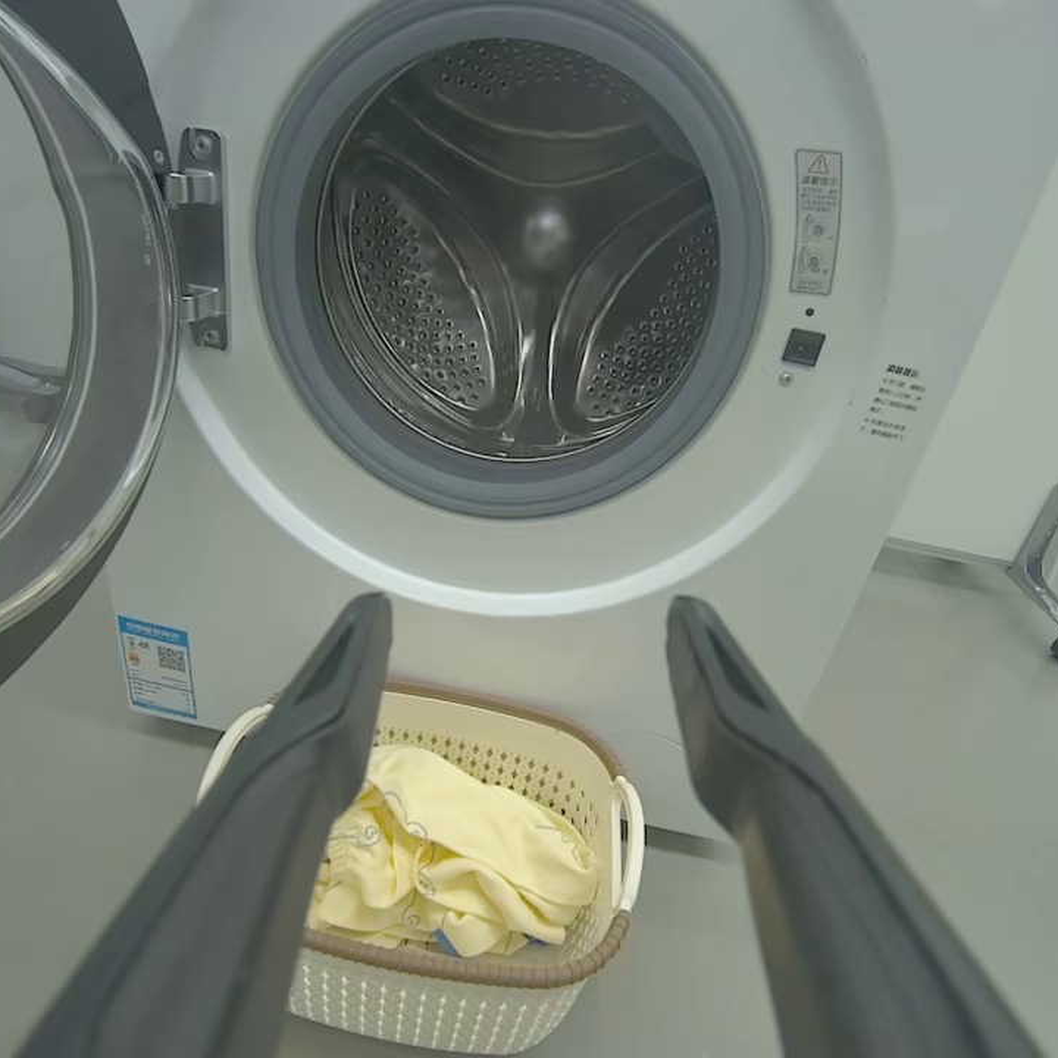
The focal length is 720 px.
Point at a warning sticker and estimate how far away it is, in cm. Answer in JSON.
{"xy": [816, 163], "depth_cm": 40.9}
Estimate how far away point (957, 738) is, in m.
0.888
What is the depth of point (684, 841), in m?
0.677
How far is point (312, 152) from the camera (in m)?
0.436
